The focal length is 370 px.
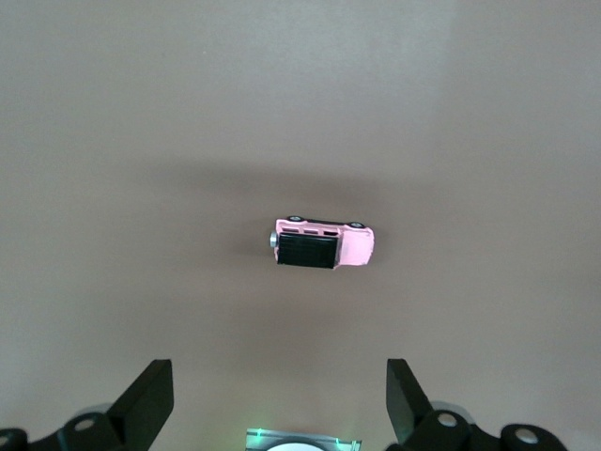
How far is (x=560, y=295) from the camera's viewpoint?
1.686ft

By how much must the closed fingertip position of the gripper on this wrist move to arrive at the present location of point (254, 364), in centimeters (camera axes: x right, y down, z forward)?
(-6.4, 14.4, 39.2)

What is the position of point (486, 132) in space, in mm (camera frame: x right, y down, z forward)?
(222, -118, 437)

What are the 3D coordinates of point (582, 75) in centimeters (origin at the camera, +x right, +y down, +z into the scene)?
(32.0, -17.7, 41.5)

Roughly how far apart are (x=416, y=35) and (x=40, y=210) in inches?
20.12

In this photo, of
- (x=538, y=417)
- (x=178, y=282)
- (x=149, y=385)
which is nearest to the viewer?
(x=149, y=385)

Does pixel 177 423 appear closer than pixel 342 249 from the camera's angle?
No

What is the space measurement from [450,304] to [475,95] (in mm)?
282

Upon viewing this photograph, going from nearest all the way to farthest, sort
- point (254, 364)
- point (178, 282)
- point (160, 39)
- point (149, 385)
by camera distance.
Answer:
1. point (149, 385)
2. point (160, 39)
3. point (178, 282)
4. point (254, 364)

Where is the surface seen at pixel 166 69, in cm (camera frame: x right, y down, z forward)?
(-15.6, -18.2, 41.3)

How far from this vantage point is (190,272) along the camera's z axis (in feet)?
1.65

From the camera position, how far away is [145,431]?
4.94 inches

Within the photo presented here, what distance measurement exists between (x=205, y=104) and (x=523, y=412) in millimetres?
671

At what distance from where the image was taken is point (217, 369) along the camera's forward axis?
56.0 centimetres

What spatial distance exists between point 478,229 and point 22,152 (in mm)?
588

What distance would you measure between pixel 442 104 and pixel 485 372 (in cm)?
41.1

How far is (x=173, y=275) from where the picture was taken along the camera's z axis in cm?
50.4

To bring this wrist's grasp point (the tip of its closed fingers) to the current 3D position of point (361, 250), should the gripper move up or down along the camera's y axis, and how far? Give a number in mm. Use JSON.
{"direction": "up", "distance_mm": 36}

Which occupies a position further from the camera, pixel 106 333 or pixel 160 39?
pixel 106 333

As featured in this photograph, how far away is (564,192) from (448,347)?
267 millimetres

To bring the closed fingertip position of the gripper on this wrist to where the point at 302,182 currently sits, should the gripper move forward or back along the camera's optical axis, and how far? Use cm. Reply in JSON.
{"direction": "forward", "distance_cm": 29.5}

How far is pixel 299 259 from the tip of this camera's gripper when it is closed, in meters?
0.28

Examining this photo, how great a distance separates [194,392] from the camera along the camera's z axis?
575mm

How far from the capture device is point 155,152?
1.463 ft

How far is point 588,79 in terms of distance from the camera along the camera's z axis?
416 millimetres

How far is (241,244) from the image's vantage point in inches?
19.22

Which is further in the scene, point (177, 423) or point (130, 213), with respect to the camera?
point (177, 423)
